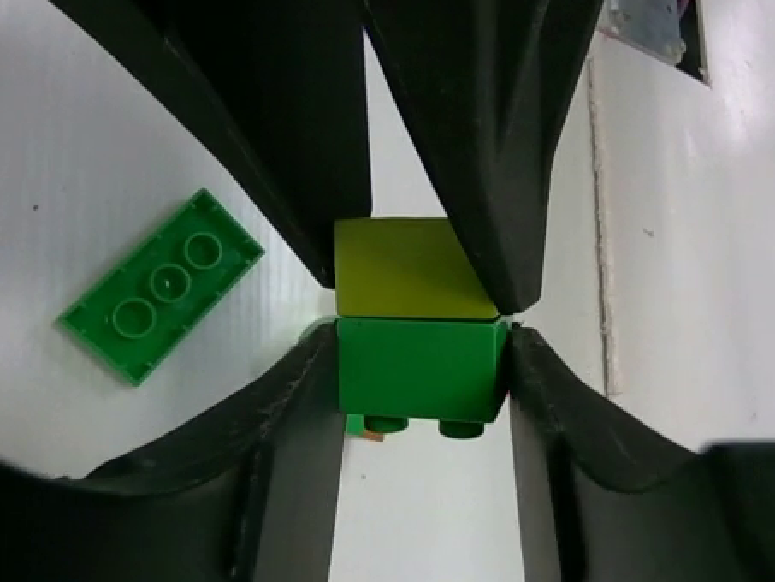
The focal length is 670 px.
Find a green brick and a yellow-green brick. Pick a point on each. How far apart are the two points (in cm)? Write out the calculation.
Green brick: at (137, 312), depth ≈ 21.8 cm
Yellow-green brick: at (401, 267), depth ≈ 12.7 cm
Offset across the image ≈ 9.5 cm
Depth offset = 21.8 − 12.7 = 9.1 cm
Total distance = √(offset across the image² + depth offset²) = √(9.5² + 9.1²) = 13.2 cm
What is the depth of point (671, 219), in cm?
43.0
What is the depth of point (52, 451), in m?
0.203
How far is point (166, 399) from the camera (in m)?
0.227
